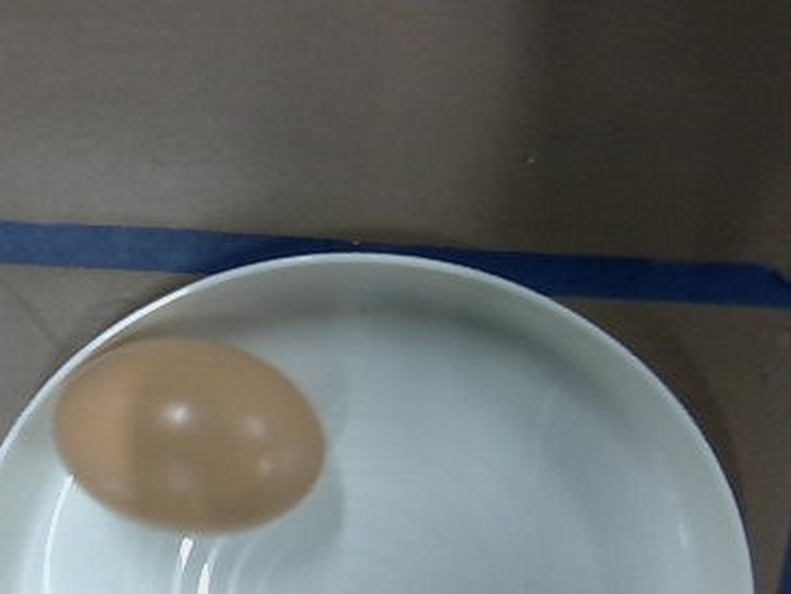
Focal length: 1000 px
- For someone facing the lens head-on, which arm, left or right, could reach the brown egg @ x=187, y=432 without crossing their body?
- Right.
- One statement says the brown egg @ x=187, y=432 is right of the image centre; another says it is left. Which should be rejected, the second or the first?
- The first.
